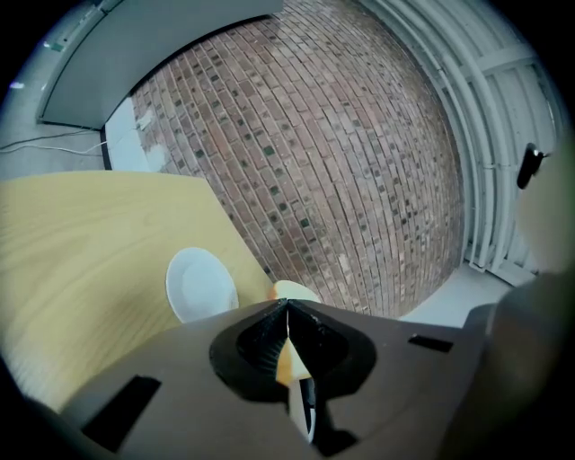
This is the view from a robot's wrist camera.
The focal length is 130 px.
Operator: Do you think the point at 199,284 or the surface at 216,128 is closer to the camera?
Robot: the point at 199,284
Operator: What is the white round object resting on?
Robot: The pale yellow wooden surface.
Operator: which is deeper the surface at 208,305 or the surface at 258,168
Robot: the surface at 258,168
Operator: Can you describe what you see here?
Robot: A tilted wide-angle view shows a gripper in the foreground beside a pale yellow wooden surface with a white round object on it. Behind it is a brick wall, with a large grey panel at the upper left and white slatted structure at the upper right.
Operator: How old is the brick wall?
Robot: Can't tell from the photo.
